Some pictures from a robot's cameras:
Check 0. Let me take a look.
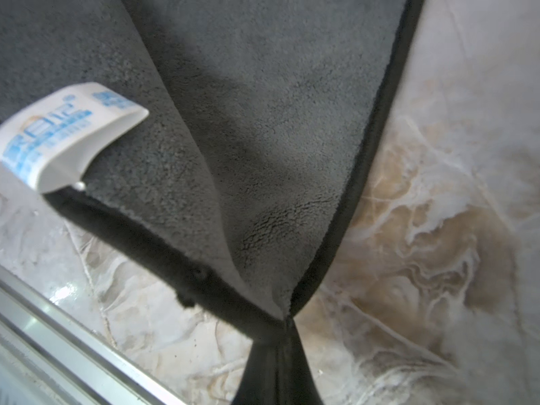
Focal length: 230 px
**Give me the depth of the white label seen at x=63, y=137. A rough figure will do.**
0.07m

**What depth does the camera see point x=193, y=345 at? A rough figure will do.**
0.15m

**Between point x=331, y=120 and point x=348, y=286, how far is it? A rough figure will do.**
0.08m

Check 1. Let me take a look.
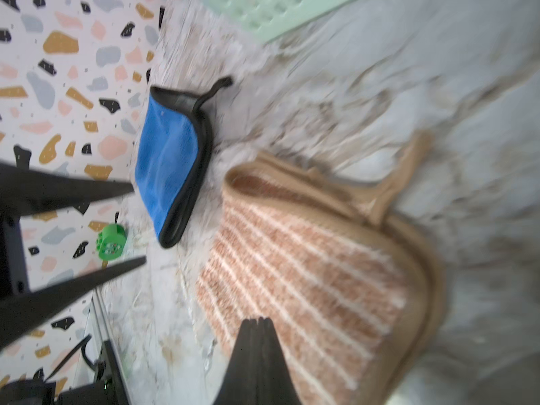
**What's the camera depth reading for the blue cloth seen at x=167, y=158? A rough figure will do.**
0.28m

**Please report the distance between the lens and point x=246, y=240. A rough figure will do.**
0.18m

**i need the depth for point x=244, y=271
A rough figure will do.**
0.18m

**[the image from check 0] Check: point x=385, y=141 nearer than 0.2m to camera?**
Yes

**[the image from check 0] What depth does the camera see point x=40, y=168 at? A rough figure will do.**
0.06m

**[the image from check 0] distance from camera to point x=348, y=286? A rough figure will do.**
0.12m

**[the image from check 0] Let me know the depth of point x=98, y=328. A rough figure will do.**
0.18m

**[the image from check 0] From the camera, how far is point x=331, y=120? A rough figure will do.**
0.11m

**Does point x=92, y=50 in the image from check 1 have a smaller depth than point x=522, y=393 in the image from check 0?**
No

